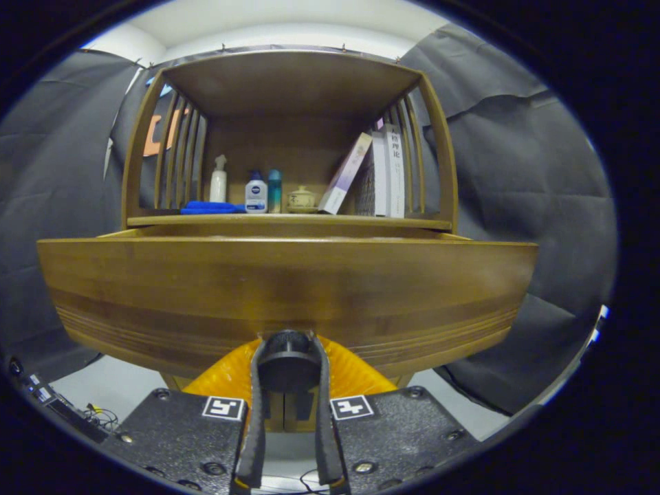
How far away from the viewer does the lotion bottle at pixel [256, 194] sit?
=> 55.1 centimetres.
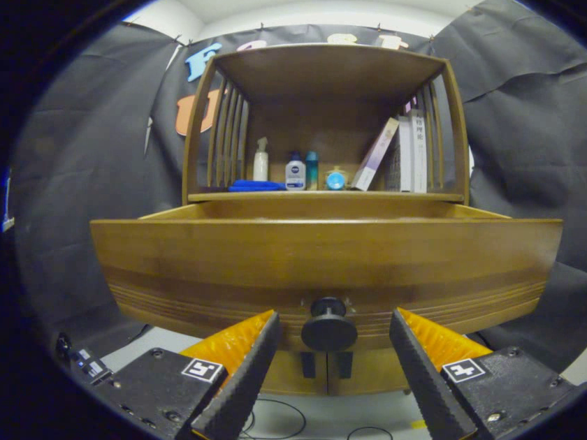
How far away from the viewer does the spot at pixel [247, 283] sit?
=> 15.1 centimetres.
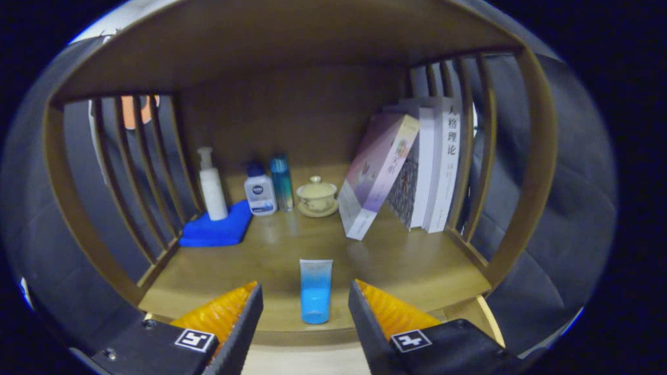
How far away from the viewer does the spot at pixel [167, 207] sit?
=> 30.7 centimetres.
